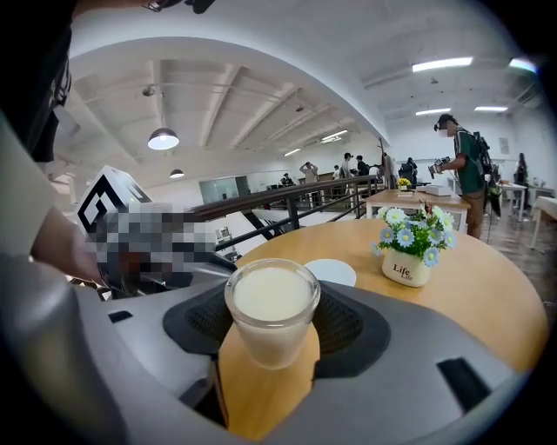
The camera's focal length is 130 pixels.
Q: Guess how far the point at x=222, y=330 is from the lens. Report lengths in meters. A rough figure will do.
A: 0.07 meters.
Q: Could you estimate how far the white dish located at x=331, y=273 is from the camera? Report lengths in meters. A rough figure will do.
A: 0.33 meters.
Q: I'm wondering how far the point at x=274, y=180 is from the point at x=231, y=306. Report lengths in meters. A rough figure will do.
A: 6.57 meters.
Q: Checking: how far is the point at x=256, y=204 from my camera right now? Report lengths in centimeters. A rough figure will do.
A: 78 centimeters.
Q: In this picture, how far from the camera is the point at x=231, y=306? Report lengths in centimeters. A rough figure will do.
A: 6 centimeters.
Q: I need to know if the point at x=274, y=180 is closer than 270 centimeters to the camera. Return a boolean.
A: False
